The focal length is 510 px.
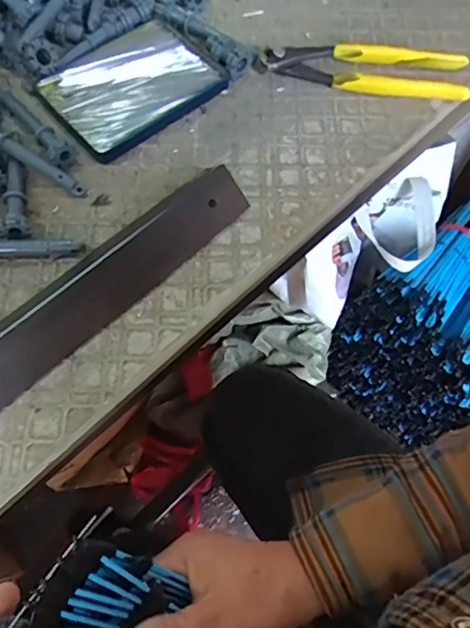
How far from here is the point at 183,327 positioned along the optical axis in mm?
324

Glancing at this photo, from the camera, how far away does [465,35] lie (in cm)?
44.8

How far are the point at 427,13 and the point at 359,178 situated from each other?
19.8cm

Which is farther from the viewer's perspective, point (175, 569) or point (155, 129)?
point (155, 129)

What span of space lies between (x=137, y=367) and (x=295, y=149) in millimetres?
203

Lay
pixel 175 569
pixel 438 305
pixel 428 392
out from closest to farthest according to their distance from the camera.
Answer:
pixel 175 569
pixel 438 305
pixel 428 392

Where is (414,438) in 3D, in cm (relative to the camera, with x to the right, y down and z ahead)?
(35.3, 24.5, 100.2)

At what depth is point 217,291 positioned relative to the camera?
333mm

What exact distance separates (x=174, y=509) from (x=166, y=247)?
0.761 meters

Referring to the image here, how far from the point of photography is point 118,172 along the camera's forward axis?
37.5cm

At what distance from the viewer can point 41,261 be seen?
343 mm

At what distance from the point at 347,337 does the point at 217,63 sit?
2.078 feet

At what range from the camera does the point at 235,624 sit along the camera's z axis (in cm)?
26.9

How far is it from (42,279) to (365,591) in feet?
0.902

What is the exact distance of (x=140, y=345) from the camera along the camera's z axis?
318mm

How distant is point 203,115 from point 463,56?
21.5cm

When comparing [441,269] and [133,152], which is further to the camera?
[441,269]

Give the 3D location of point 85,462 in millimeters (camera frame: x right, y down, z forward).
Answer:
(-286, 284, 971)

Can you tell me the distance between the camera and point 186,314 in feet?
1.073

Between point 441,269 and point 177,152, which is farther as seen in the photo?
point 441,269

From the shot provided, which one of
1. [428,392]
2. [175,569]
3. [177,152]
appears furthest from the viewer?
[428,392]

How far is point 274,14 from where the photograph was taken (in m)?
0.452

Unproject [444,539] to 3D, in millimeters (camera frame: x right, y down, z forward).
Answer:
(119, 128, 289)
